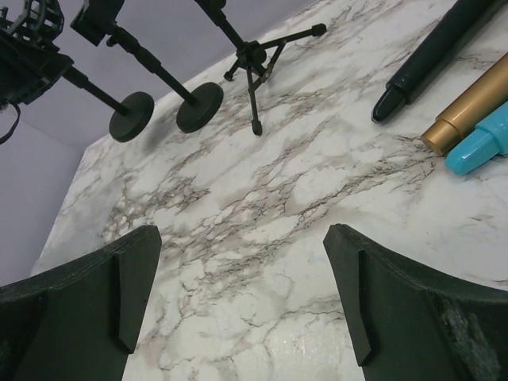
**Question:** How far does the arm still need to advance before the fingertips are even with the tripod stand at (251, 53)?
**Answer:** 36.1 centimeters

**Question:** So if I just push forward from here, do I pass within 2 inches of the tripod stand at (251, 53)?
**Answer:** no

